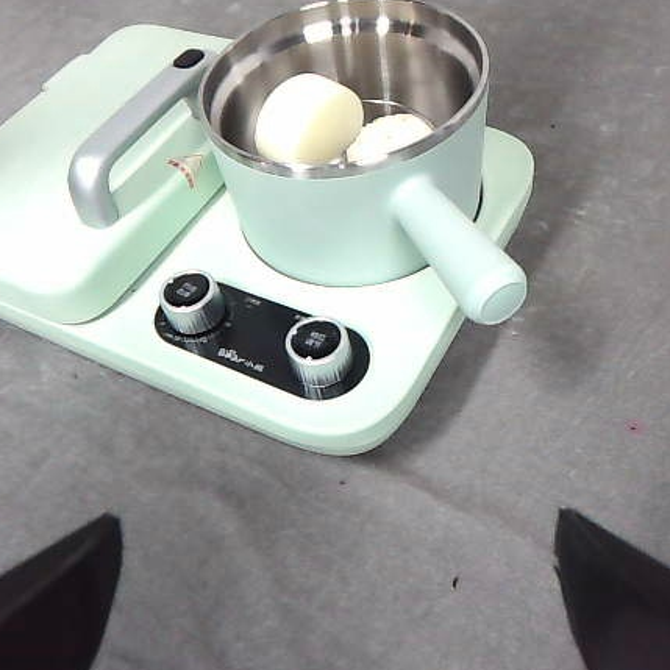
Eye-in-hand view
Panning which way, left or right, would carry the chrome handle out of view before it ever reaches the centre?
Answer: right
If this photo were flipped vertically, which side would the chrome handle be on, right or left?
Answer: left
